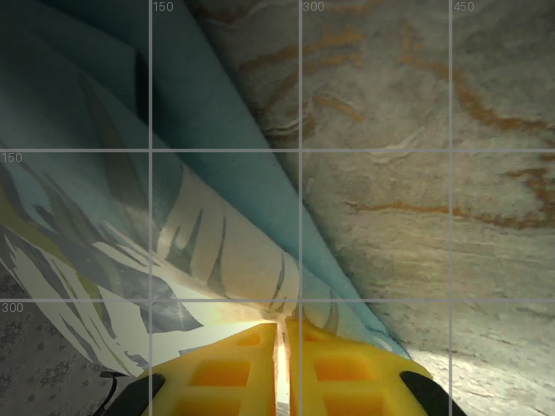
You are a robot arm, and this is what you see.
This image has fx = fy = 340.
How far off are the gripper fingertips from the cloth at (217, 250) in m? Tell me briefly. From the fingertips, the distance to the cloth at (217, 250) comes to 0.044 m.
